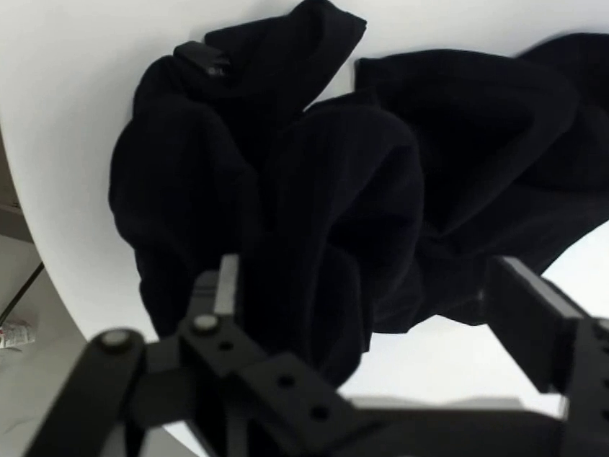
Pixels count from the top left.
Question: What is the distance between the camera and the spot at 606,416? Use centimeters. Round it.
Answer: Roughly 9 cm

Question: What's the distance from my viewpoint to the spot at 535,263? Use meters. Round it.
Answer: Roughly 0.35 m

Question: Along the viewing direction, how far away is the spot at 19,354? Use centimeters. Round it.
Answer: Roughly 83 cm

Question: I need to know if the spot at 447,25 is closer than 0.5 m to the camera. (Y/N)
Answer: Y

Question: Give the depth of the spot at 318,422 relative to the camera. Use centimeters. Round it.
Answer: Roughly 8 cm

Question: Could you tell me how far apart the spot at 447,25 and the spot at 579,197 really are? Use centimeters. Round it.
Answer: Roughly 12 cm

